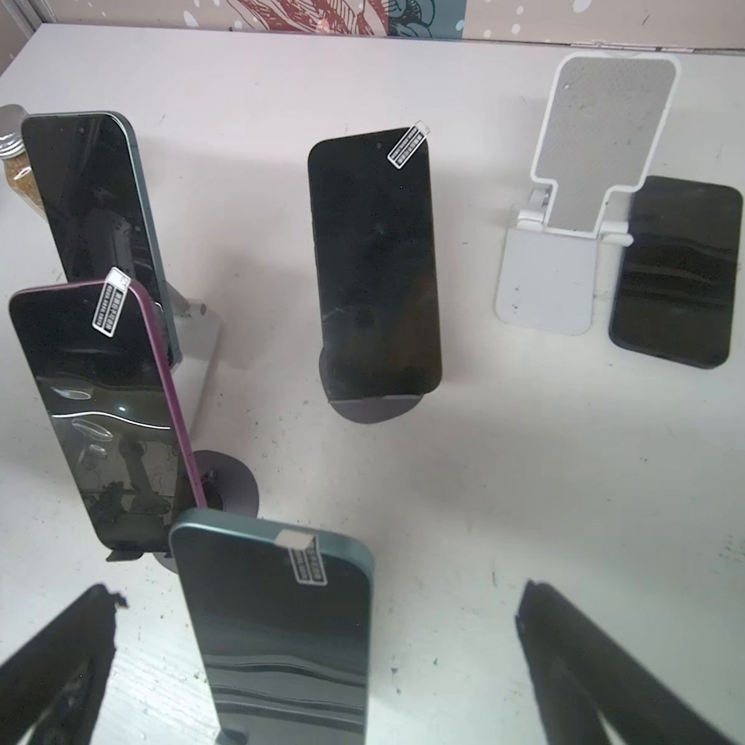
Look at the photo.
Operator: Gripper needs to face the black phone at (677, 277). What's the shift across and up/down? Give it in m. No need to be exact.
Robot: right: 0.26 metres / up: 0.00 metres
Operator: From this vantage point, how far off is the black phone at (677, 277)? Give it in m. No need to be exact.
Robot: around 0.31 metres
